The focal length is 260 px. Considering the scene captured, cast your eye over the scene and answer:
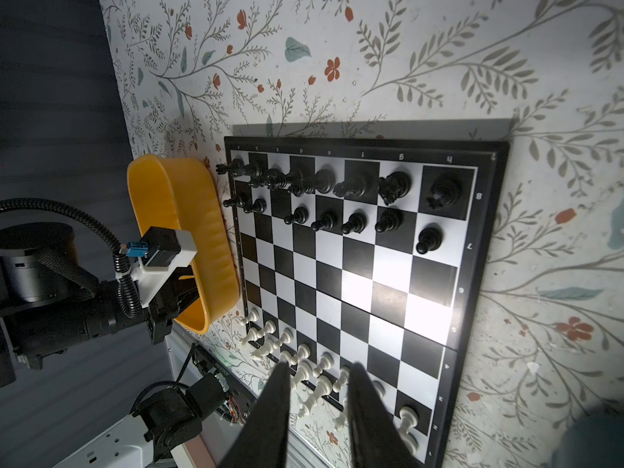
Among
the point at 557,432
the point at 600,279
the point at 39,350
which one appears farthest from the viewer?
the point at 39,350

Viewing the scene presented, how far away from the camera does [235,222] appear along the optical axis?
13.59 inches

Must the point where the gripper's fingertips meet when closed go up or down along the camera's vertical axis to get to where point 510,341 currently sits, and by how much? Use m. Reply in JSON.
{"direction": "down", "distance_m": 0.024}

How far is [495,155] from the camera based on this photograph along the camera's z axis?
0.488 feet

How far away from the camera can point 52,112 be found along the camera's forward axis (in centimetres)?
49.1

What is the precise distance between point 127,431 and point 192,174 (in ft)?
1.274

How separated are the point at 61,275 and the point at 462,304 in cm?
36.4

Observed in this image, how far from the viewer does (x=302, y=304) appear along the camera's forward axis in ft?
0.984

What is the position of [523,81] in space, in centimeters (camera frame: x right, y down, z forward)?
(12.2, -8.2, 14.4)

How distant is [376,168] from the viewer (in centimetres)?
19.9

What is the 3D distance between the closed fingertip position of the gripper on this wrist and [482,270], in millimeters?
139

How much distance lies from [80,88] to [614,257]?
76.6cm

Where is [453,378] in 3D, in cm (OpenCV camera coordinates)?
(11.2, 10.6, 20.5)

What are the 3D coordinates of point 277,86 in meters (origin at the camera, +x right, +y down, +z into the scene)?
(-0.034, -0.138, 0.260)

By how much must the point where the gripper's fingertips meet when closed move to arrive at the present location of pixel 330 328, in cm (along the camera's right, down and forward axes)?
(1.8, 4.6, 18.5)

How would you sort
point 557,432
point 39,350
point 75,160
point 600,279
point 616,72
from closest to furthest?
point 616,72
point 600,279
point 557,432
point 39,350
point 75,160

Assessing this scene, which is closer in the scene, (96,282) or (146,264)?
(146,264)

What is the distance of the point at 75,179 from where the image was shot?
54.1 cm

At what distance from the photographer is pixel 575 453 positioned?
145 millimetres

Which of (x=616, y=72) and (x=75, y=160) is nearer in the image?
(x=616, y=72)

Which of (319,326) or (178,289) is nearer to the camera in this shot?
(319,326)

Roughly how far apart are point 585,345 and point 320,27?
11.19 inches

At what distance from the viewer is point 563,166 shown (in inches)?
5.65

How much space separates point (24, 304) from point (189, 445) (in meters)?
0.702

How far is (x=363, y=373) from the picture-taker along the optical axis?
0.085 meters

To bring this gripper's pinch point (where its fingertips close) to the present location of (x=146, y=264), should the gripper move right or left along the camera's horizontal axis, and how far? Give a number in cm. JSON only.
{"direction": "left", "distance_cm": 17.3}

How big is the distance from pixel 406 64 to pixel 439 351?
0.205 meters
